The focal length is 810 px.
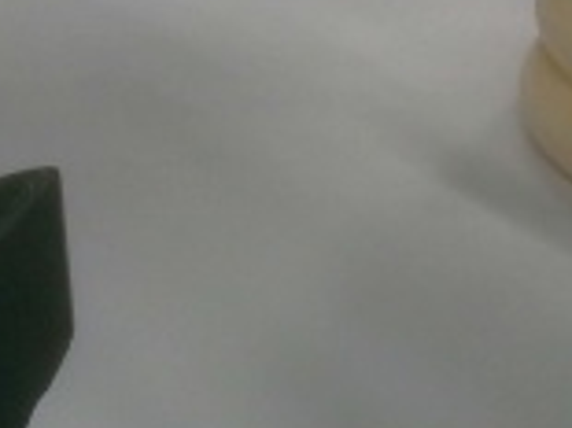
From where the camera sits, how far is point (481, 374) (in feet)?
0.69

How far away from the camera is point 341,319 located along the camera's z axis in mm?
225

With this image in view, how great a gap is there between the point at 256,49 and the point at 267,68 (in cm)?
1.5

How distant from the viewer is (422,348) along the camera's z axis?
21.7 cm

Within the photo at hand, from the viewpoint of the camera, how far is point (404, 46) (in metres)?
0.32

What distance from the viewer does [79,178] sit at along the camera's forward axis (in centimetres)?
27.0

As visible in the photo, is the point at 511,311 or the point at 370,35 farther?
the point at 370,35

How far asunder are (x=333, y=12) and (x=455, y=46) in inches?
2.21

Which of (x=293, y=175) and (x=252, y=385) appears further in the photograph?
(x=293, y=175)

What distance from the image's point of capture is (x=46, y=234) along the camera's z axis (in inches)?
3.67

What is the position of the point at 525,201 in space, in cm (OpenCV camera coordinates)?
(7.7, -0.4, 25.7)

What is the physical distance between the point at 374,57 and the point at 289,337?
0.14 m

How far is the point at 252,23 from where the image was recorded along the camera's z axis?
0.34 metres

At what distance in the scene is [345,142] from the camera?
0.28 m

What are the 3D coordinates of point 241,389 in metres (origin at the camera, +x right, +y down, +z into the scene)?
(-0.011, 0.045, 0.210)

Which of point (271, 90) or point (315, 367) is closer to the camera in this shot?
point (315, 367)

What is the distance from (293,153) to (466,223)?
6.4 cm

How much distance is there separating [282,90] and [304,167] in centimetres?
4.5

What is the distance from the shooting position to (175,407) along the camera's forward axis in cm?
20.6

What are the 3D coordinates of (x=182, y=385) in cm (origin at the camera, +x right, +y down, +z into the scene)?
(-2.7, 4.4, 21.1)

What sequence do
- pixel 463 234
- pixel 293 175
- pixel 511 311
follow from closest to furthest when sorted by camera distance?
pixel 511 311 < pixel 463 234 < pixel 293 175

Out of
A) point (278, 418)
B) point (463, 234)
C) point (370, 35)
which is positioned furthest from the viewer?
point (370, 35)

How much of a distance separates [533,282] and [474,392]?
0.04 m
